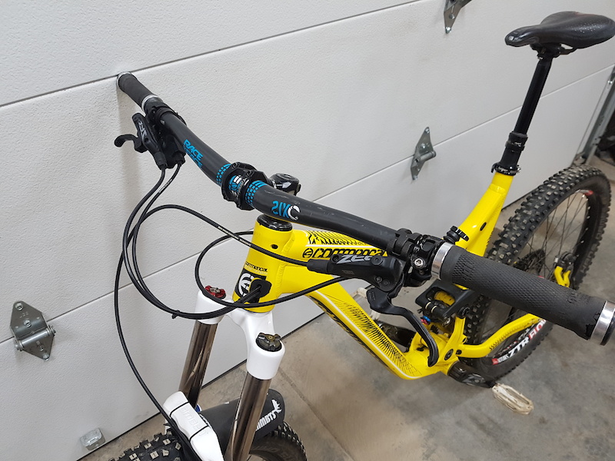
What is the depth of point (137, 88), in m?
0.745
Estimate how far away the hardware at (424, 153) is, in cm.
144.4
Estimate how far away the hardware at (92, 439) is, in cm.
124.2
